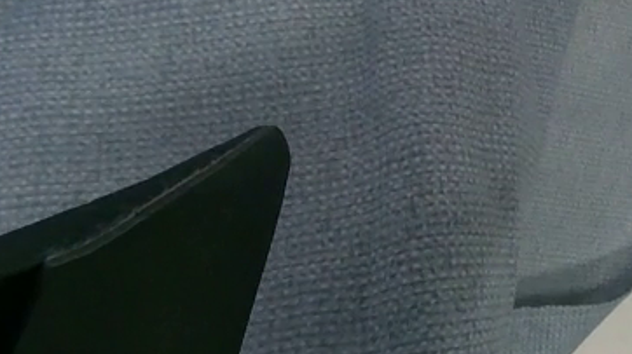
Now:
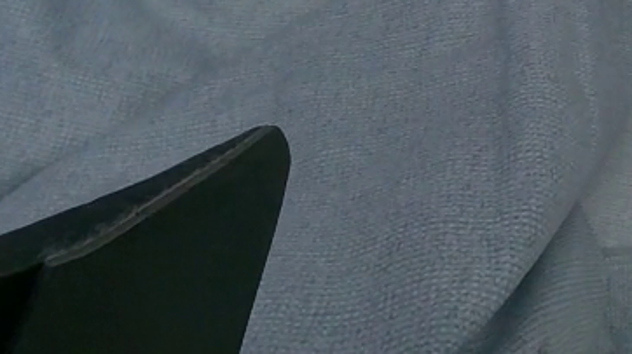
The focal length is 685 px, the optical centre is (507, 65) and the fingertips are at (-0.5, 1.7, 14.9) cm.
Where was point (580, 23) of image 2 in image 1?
[490, 46]
